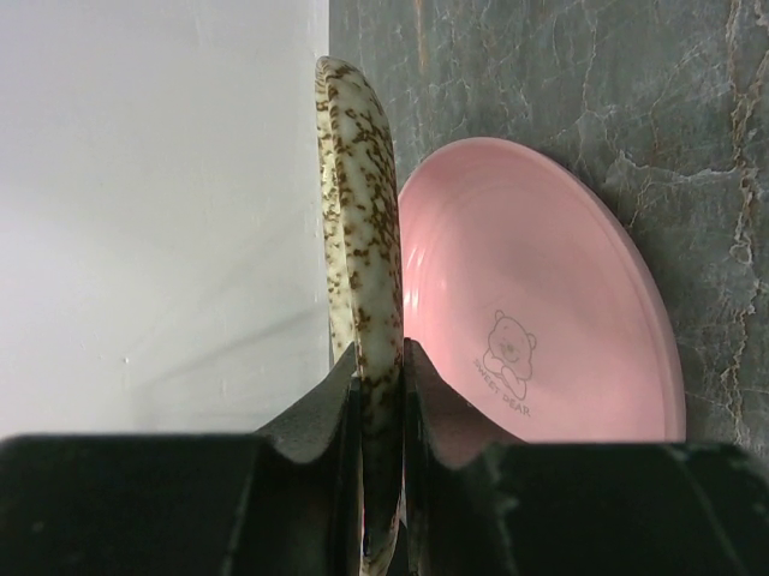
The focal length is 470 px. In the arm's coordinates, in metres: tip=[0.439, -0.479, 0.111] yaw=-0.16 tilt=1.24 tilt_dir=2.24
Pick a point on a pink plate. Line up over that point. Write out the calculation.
Pink plate: at (535, 311)
Where the gripper would land: (584, 319)
Error right in the picture ≈ -0.027 m
Error up in the picture ≈ -0.002 m
Picture right, in the arm's axes = (cos(yaw), sin(yaw)) = (cos(-0.16), sin(-0.16)) = (0.987, -0.159)
Picture up, in the arm's axes = (-sin(yaw), cos(yaw)) = (0.159, 0.987)
Move = error right × picture right + error up × picture up = -0.027 × (0.987, -0.159) + (-0.002) × (0.159, 0.987) = (-0.027, 0.002) m
Goal = tip + move = (0.439, -0.479) + (-0.027, 0.002) = (0.412, -0.477) m
Distance to move = √((-0.027)² + 0.002²) = 0.027 m
Lined up to begin with (within 0.02 m)? 0.027 ≥ 0.02, so no
